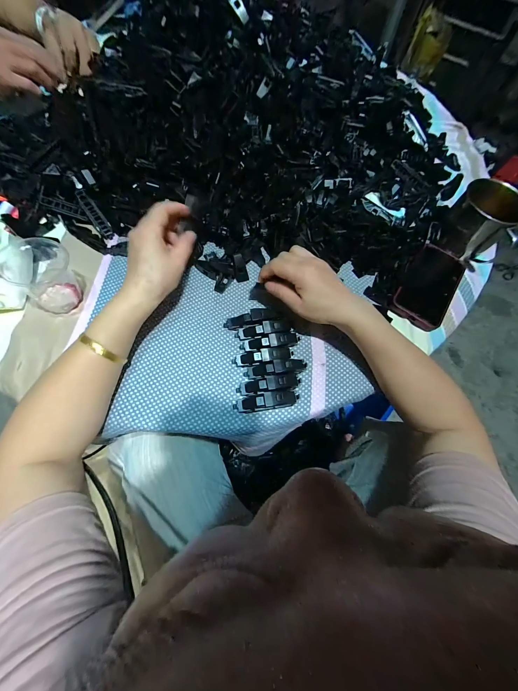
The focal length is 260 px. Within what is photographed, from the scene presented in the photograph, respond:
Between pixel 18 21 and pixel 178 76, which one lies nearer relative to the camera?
pixel 178 76

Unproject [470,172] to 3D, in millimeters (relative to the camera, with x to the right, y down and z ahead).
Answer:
(440, -359, 533)

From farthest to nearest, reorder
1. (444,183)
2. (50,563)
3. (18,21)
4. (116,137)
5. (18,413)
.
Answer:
1. (18,21)
2. (444,183)
3. (116,137)
4. (18,413)
5. (50,563)

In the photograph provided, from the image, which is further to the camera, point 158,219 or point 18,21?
point 18,21

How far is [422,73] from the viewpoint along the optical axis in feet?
5.526

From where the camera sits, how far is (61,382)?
26.1 cm

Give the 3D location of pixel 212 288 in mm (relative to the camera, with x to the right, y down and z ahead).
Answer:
(-70, -86, 385)

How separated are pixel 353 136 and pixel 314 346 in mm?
419

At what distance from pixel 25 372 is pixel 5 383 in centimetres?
2.4

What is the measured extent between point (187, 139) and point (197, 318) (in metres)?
0.295

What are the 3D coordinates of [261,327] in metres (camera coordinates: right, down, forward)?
(0.004, -0.024, 0.345)

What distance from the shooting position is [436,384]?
316 millimetres

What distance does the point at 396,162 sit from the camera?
1.617 ft

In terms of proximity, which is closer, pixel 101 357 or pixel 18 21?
pixel 101 357

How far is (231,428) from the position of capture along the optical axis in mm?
312

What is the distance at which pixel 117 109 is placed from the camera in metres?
0.390

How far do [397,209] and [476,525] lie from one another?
0.501 meters

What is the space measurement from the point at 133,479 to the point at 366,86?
76.4cm

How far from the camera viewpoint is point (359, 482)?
419 mm

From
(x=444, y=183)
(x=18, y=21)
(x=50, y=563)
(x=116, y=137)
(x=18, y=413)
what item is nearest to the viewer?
(x=50, y=563)

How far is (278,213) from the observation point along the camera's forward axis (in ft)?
1.362

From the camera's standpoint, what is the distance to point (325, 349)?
0.358m

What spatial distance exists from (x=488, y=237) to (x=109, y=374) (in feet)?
1.899
